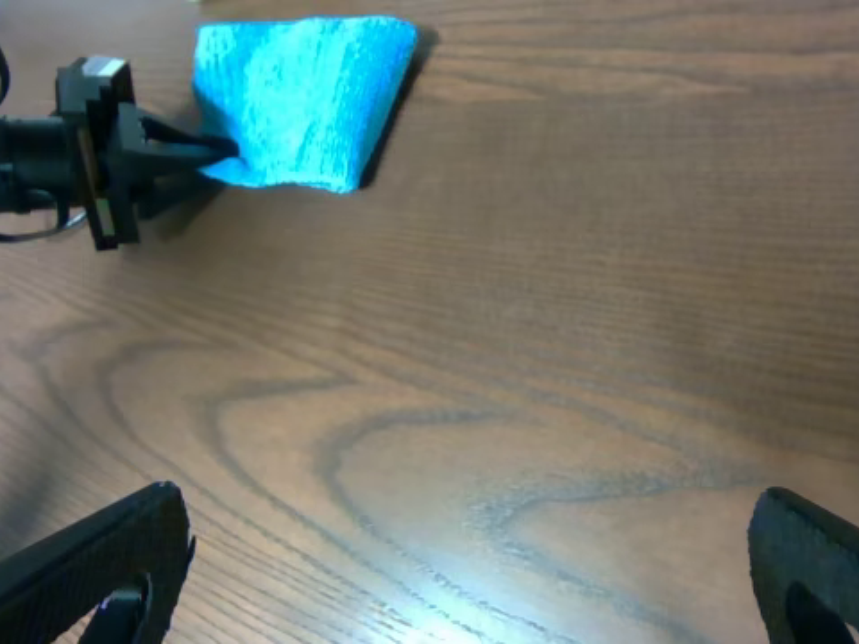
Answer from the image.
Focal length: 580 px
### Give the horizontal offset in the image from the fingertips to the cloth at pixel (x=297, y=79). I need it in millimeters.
About 106 mm to the left, I think.

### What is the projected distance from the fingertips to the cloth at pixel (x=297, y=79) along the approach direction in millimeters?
324 mm along the approach axis.

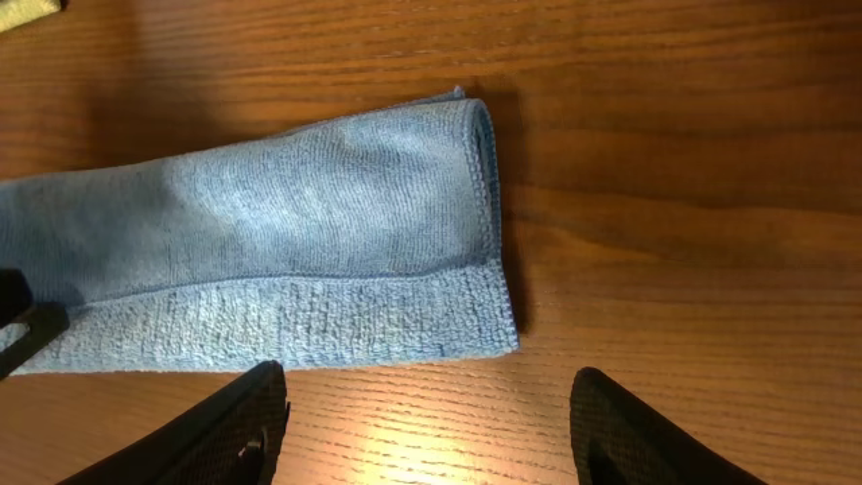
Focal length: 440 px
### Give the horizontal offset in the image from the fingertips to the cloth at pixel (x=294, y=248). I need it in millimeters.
About 58 mm to the left, I think.

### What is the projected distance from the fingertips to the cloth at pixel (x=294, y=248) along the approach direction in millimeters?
98 mm along the approach axis.

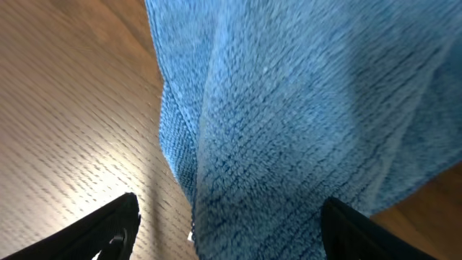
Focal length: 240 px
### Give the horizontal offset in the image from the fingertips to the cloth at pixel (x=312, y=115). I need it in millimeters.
About 45 mm to the right, I think.

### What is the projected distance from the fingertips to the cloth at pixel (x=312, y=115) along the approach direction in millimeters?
47 mm along the approach axis.

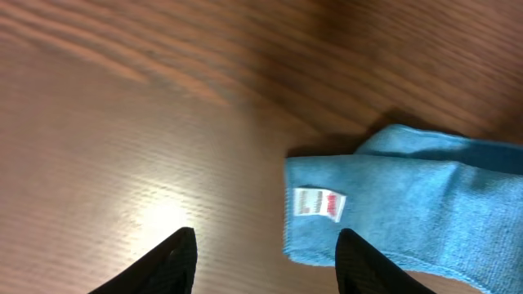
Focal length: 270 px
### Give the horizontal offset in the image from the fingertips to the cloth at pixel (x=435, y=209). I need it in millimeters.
About 136 mm to the right, I think.

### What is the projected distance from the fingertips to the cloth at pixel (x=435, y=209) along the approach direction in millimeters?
94 mm along the approach axis.

